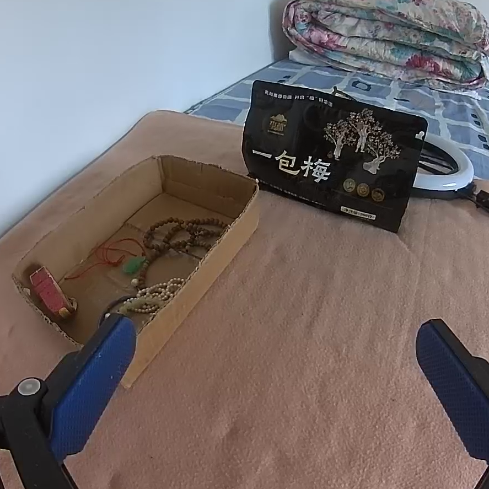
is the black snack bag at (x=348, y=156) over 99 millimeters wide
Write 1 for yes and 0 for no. 1
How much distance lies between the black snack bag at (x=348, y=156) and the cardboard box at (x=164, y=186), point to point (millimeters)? Roughly 254 millimeters.
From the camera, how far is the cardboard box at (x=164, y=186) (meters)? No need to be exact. Roughly 0.46 meters.
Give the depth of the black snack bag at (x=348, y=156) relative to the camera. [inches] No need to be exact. Roughly 16 inches.
